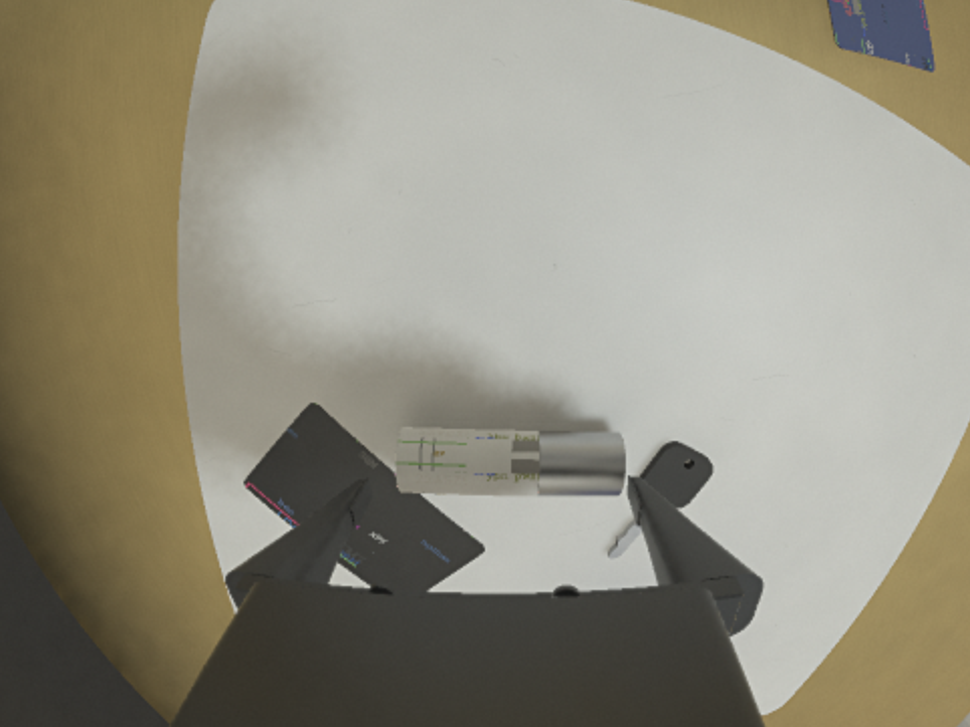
**Question:** sideways offset the card @ x=391, y=522 vs gripper
**Answer:** left by 4.2 cm

**Question:** How far to the left or right of where the gripper is pointing is the battery?
**Answer:** right by 0.4 cm

**Question:** Exercise: find the lateral displacement from the fingertips to the key.
**Answer:** right by 6.1 cm

**Question:** does the gripper need to shift right to line up with point x=683, y=115
(Y/N)
**Answer:** Y

**Question:** Q: fingertip offset to point x=439, y=282 in gripper frame?
**Answer:** left by 1.7 cm, then up by 5.9 cm, then forward by 1.8 cm

**Question:** how much to nudge the hand left or right for point x=294, y=37
**Answer:** left by 6.1 cm

